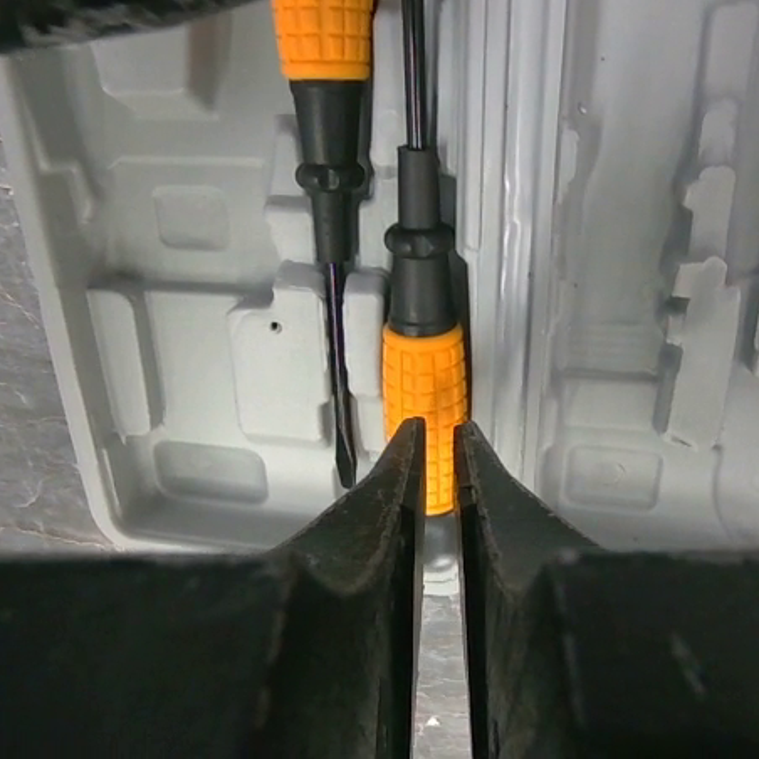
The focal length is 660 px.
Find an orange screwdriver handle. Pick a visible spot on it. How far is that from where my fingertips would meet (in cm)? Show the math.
Where the fingertips would meet: pixel (437, 436), depth ≈ 14.9 cm
Orange screwdriver handle: pixel (324, 15), depth ≈ 13.4 cm
Ahead = object depth − fingertip depth = 13.4 − 14.9 = -1.5 cm
Right of the fingertips ≈ -2.3 cm
Down from the fingertips ≈ -8.8 cm
Total distance = √(ahead² + right² + down²) = √((-1.5)² + (-2.3)² + (-8.8)²) = 9.2 cm
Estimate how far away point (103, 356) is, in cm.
18.6
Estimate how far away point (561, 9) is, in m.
0.13
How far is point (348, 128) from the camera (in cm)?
14.7
